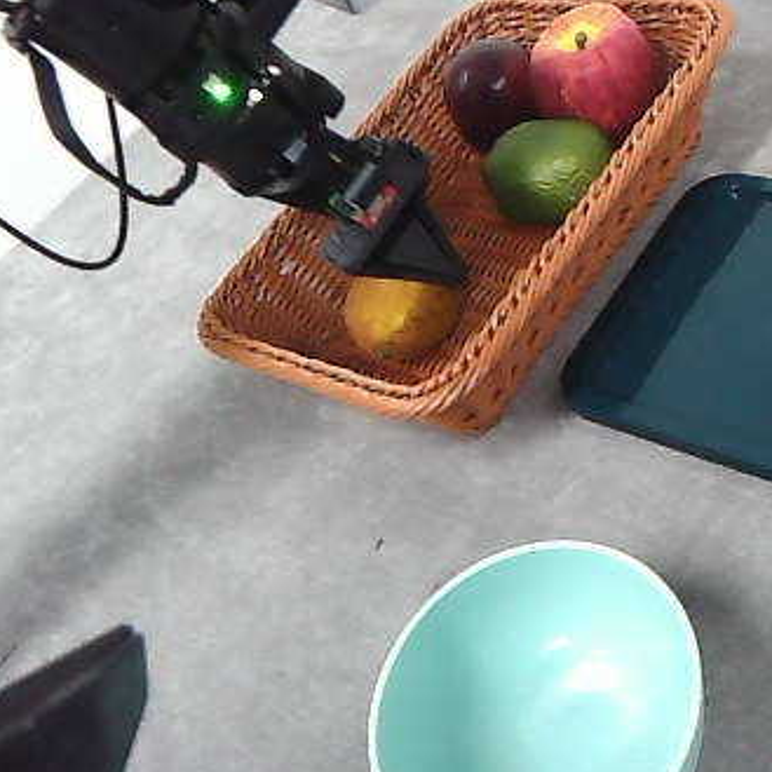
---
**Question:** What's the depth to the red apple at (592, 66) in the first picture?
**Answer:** Approx. 21.6 inches.

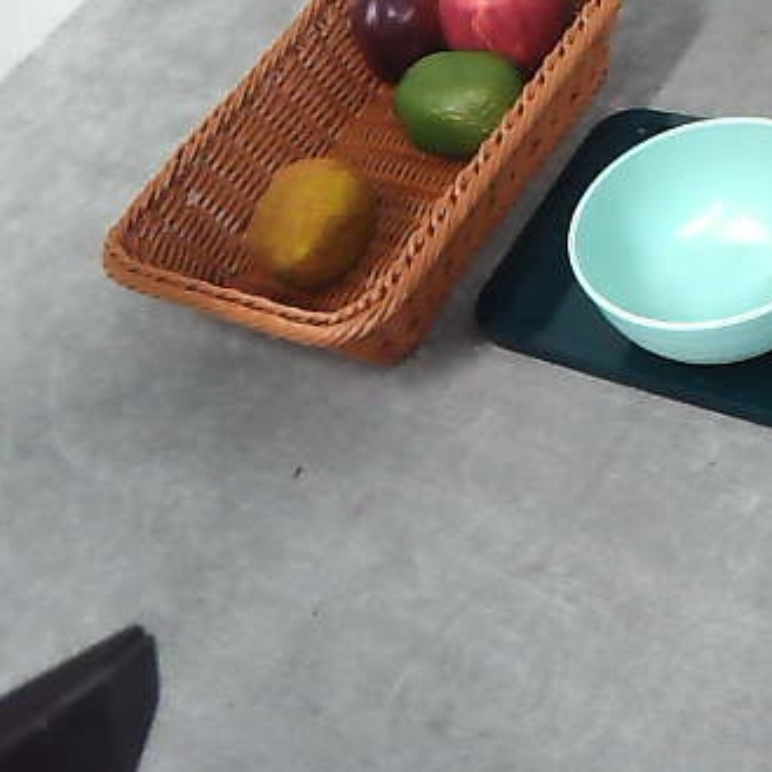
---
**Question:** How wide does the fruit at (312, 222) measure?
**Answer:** Approx. 2.3 inches.

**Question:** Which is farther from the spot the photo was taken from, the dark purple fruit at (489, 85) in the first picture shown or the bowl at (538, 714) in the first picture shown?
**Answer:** The dark purple fruit.

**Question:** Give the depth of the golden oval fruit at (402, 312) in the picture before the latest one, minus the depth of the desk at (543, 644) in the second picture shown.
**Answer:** 4.6 inches.

